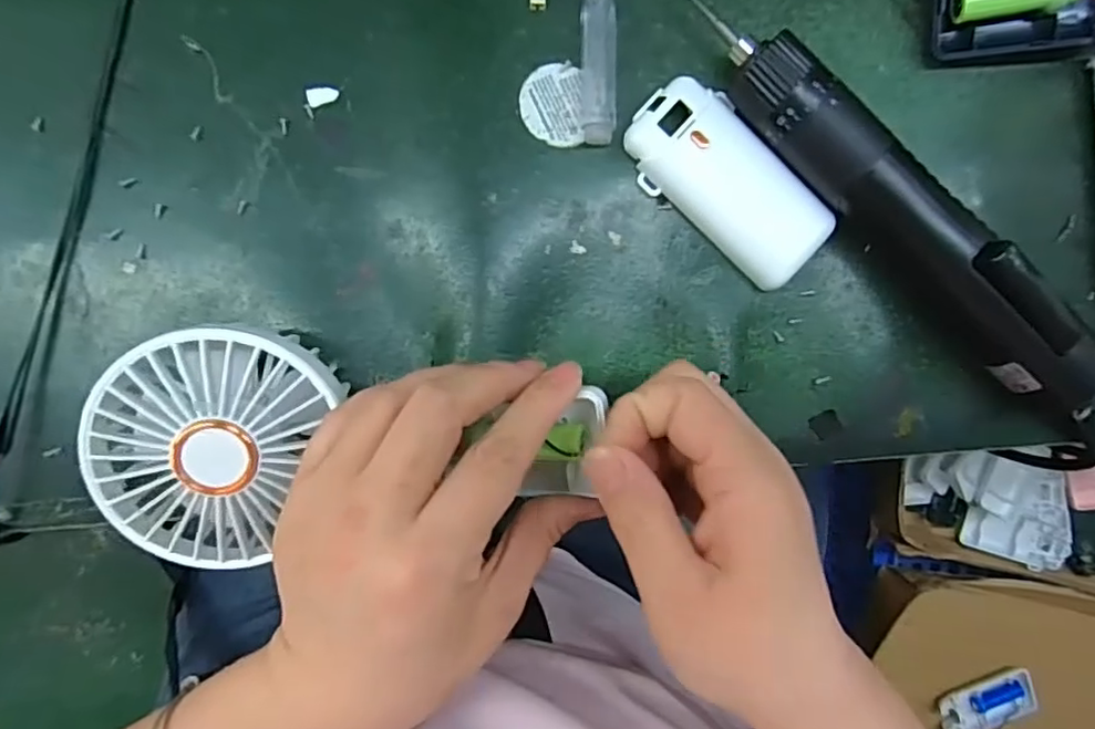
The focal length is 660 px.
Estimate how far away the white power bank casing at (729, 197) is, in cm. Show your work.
Opposite edges: (643, 103), (804, 265)
True span ≈ 9.7 cm
Span in the image = sqrt((804 - 643)^2 + (265 - 103)^2) = 228 px
Depth = focal length * true span / span in the image = 660 * 9.7 / 228 = 28.1 cm
